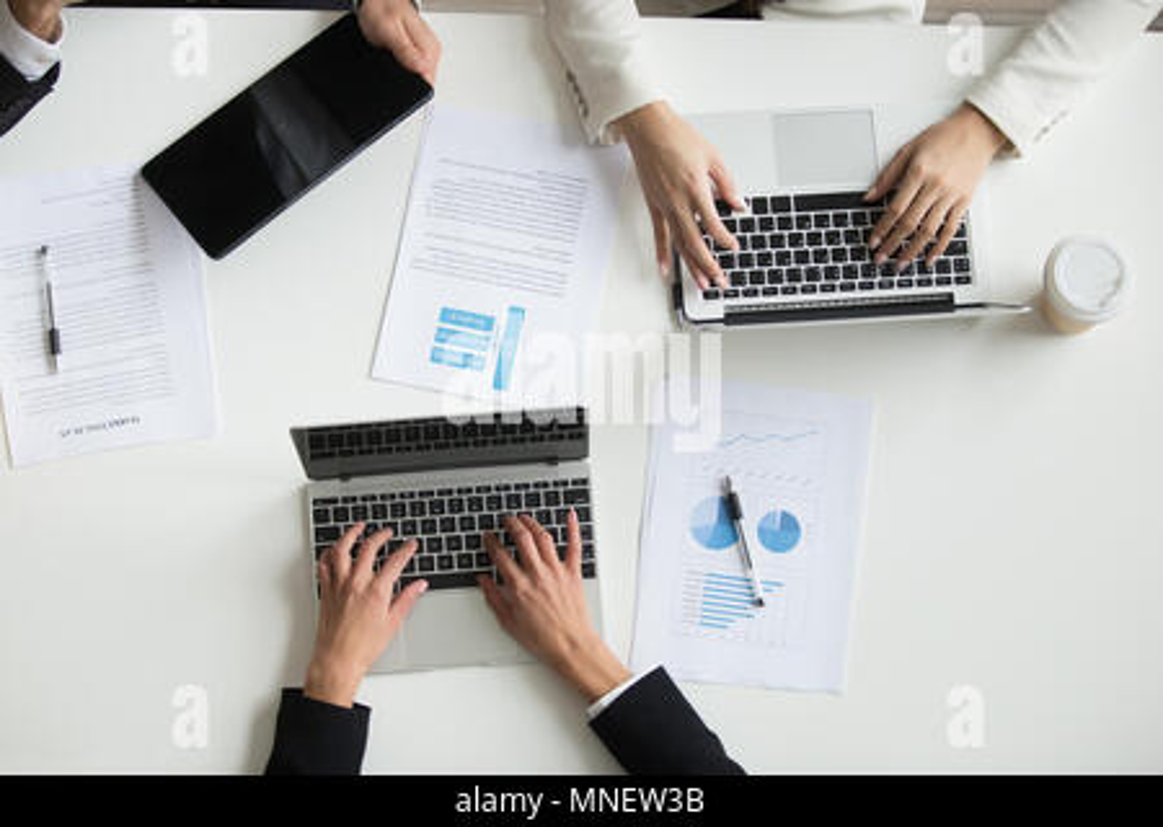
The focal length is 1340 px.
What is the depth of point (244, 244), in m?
1.329
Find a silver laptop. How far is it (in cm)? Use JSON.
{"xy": [825, 226], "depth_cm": 130.7}
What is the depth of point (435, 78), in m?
1.345
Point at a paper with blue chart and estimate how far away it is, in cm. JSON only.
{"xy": [781, 533], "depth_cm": 132.4}
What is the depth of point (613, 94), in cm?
130.5
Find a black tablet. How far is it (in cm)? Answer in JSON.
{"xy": [282, 135], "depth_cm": 131.3}
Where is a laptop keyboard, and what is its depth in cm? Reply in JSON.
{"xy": [456, 523], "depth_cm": 130.9}
